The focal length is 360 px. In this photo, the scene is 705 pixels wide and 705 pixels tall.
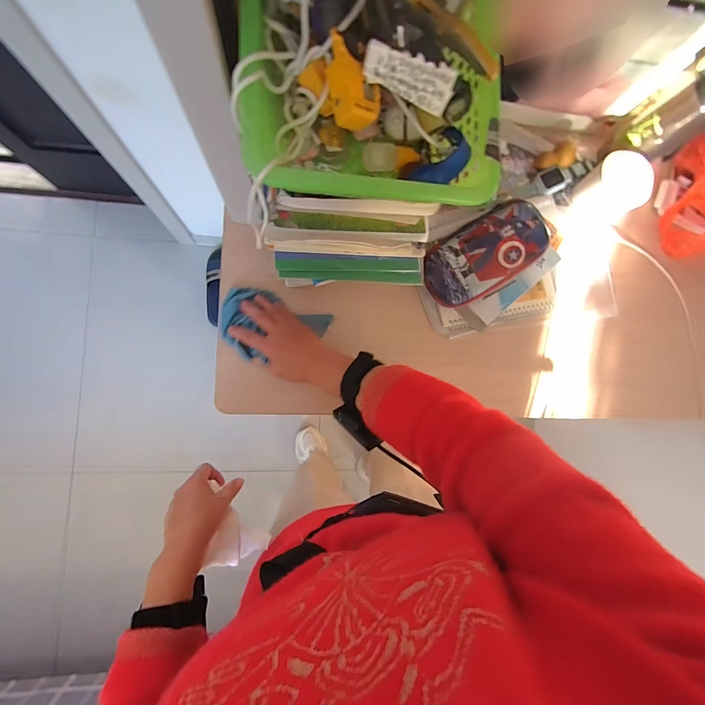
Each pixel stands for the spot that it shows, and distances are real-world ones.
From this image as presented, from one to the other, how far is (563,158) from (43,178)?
4.922ft

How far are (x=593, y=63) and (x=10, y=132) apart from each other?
135.6 centimetres

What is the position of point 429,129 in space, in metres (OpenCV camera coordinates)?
(0.069, -0.199, 0.320)

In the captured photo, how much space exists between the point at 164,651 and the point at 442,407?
0.334m

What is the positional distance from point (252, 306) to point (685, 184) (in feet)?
2.692

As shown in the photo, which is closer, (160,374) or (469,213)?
(469,213)

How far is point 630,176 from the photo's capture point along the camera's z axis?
577 millimetres

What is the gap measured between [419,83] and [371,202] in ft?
0.428

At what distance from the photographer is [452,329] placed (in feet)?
1.922

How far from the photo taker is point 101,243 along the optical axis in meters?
1.275

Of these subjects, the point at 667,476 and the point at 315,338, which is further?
the point at 667,476

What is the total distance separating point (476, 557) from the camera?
0.207 m

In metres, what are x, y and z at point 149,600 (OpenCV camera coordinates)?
(-0.205, 0.250, 0.361)

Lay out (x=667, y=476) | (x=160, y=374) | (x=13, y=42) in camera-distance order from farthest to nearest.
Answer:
(x=160, y=374) → (x=667, y=476) → (x=13, y=42)

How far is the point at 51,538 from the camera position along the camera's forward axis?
165.2 cm

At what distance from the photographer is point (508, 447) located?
260 millimetres

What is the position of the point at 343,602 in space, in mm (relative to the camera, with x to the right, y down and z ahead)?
(-6, 155, 222)

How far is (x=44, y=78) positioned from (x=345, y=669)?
0.911 metres

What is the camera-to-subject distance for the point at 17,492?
1.630 meters

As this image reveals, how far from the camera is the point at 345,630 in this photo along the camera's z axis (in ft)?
0.673

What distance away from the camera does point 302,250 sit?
456mm

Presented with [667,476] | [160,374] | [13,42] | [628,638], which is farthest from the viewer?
[160,374]
